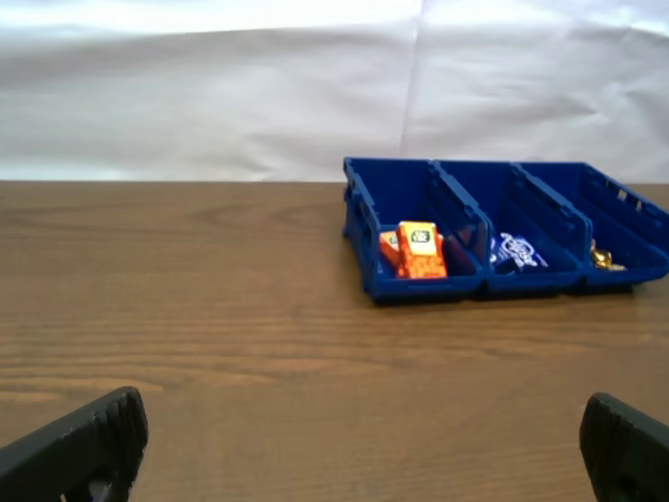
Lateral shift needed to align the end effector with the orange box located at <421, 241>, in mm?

Right 41 mm.

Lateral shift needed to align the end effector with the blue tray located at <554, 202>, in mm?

Right 172 mm.

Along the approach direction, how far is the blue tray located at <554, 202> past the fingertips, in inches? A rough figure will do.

~14 in.

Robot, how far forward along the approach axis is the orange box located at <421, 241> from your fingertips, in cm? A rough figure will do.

~31 cm.

